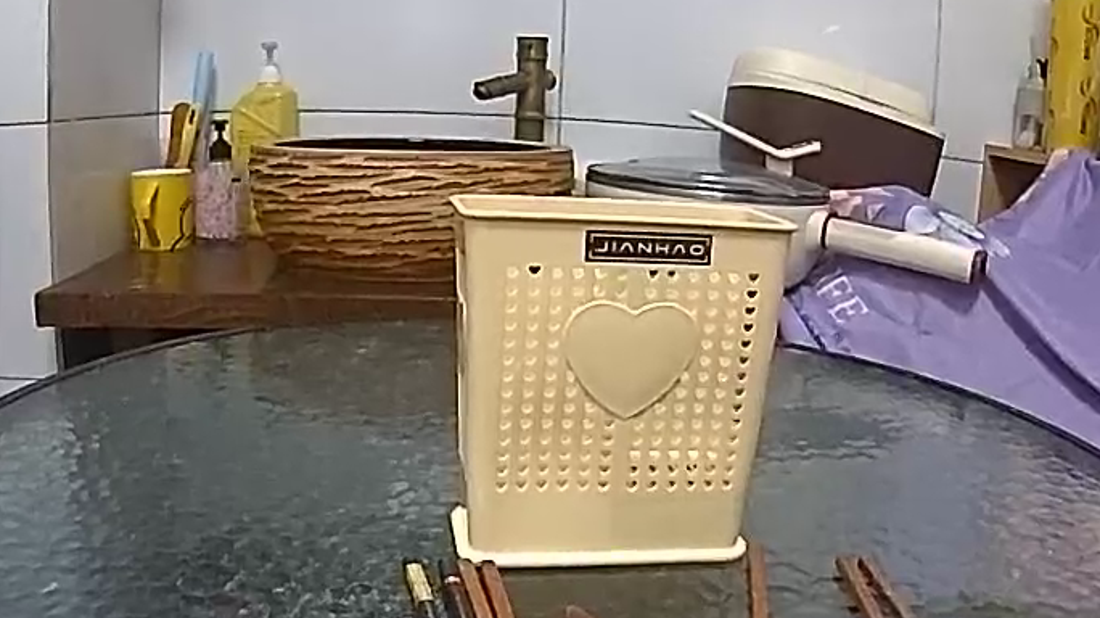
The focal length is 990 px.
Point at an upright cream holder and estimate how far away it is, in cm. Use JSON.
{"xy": [615, 385], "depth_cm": 41.0}
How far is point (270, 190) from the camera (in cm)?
106.0
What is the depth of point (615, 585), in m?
0.422
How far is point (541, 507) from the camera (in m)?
0.429
